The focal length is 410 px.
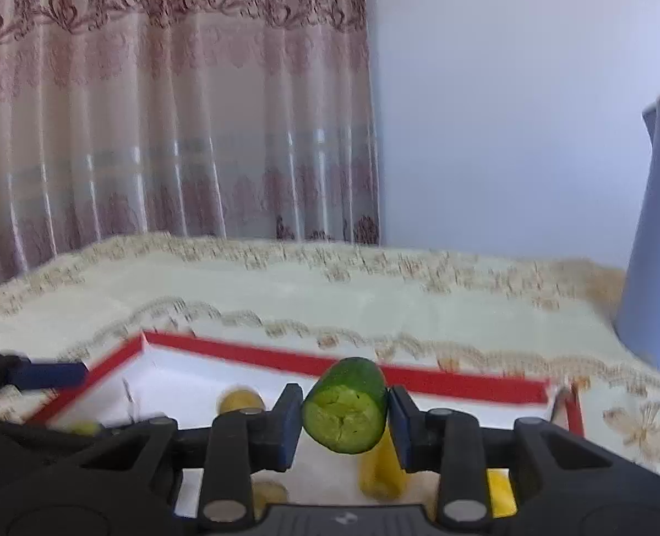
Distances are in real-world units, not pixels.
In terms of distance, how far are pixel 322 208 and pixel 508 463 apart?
118.7cm

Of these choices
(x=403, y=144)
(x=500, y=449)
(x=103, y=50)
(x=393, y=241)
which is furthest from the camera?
(x=393, y=241)

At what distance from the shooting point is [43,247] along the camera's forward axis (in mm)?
771

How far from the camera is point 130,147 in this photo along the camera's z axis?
85.6 centimetres

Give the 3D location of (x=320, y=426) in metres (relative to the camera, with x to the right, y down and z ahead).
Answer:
(-0.003, 0.050, 0.124)

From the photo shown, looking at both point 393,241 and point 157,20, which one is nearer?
point 157,20

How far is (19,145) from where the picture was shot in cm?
68.5

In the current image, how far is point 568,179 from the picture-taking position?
86.8 centimetres

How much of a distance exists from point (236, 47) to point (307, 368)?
0.94 m

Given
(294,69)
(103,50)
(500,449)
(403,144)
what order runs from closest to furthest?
(500,449) → (103,50) → (294,69) → (403,144)

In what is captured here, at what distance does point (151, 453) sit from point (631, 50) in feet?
3.46

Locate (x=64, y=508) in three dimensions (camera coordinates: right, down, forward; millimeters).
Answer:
(-43, 37, 47)

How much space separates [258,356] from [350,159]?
110.1 centimetres

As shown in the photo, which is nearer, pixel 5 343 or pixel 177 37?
pixel 5 343

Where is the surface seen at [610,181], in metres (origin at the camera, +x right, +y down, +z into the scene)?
(0.658, -0.217, 0.792)

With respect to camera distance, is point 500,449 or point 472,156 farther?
point 472,156

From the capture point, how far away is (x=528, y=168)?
0.94 meters

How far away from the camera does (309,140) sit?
3.897 feet

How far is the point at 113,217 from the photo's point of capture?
35.58 inches

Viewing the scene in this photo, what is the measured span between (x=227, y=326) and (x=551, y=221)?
0.88 m

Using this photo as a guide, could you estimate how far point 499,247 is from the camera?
1058 millimetres

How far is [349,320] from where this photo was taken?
1.247 ft

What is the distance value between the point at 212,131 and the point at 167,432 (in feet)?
3.25
